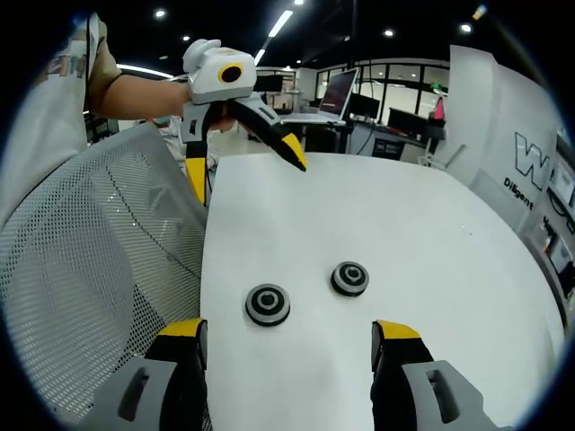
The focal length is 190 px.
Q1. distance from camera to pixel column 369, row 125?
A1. 1678 mm

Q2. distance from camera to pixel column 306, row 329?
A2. 166 mm

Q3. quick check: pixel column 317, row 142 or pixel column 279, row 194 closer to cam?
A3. Pixel column 279, row 194

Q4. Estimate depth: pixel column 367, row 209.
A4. 346 mm

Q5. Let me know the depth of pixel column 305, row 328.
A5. 167 mm

